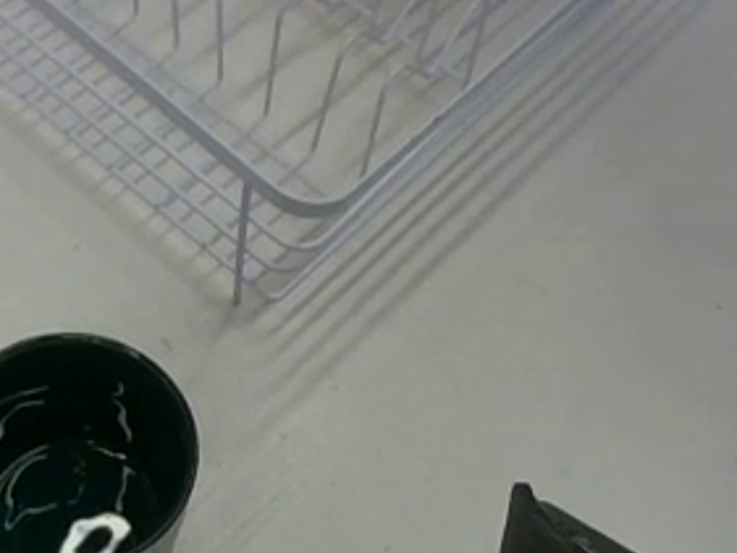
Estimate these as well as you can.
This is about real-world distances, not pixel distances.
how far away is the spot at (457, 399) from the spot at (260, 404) 0.093 m
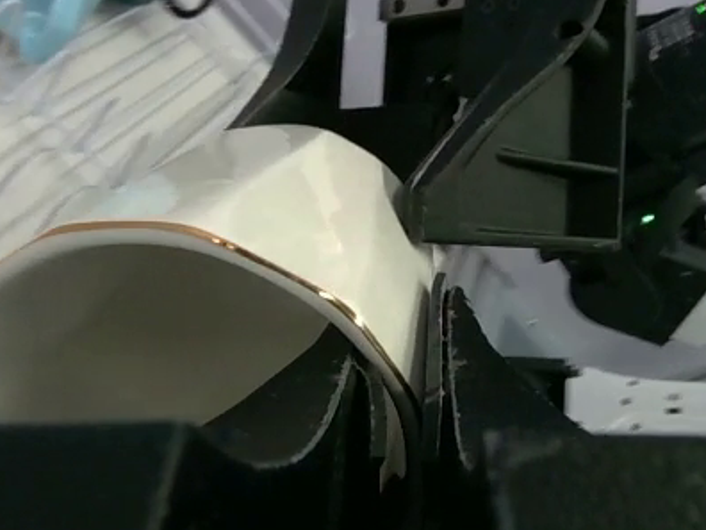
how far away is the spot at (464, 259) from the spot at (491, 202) 0.581 m
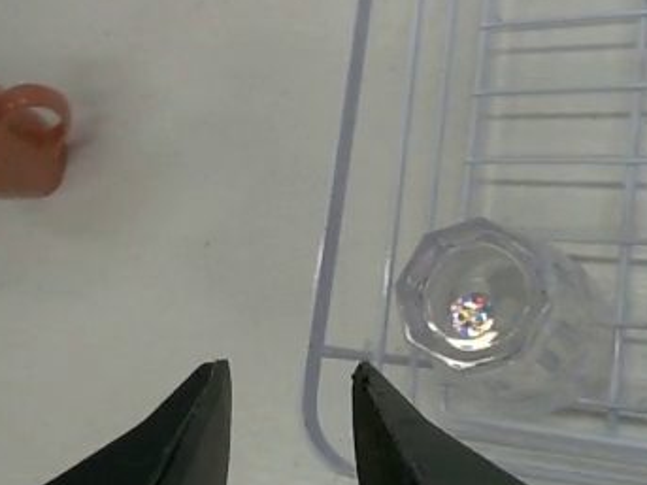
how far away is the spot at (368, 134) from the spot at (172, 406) 0.255 m
